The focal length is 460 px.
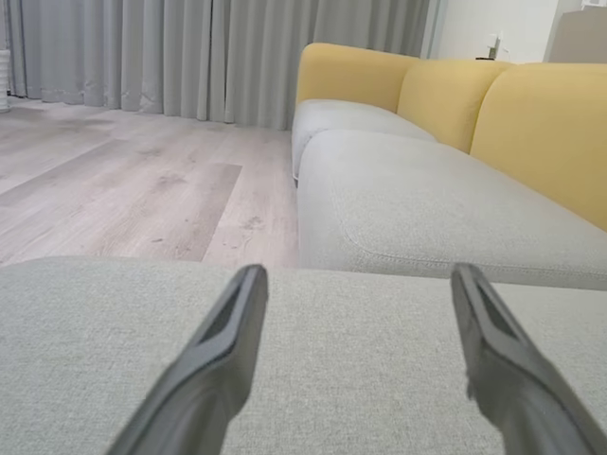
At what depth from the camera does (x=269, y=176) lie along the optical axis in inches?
90.10

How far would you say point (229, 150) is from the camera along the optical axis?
272.1cm

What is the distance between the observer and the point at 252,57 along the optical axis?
3.56 meters

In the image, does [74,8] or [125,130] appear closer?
[125,130]

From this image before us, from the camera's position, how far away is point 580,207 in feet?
3.22

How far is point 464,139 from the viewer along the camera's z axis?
5.645 feet

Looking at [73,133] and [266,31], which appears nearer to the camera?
[73,133]

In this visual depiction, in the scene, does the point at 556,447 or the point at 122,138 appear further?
the point at 122,138

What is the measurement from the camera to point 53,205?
161.0 centimetres

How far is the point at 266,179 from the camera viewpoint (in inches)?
88.56

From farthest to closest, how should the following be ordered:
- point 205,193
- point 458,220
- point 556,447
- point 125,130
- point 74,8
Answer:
point 74,8 > point 125,130 > point 205,193 > point 458,220 > point 556,447

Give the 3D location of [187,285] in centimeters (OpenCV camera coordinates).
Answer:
(-10.2, 5.1, 42.2)

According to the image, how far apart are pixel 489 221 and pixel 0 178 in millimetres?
1783

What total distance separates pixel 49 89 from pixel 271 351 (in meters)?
3.88

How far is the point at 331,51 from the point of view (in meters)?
2.78

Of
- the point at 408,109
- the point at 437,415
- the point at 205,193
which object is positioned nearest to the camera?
the point at 437,415

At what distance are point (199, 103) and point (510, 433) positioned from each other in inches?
149.41

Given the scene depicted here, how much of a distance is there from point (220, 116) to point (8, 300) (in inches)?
135.76

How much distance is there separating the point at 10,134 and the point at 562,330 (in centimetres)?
276.2

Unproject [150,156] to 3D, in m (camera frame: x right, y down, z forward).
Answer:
(-0.750, -0.350, 2.397)

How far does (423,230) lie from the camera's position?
689mm

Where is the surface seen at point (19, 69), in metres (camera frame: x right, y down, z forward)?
(-2.010, -1.124, 3.518)

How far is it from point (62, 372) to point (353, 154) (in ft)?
3.09
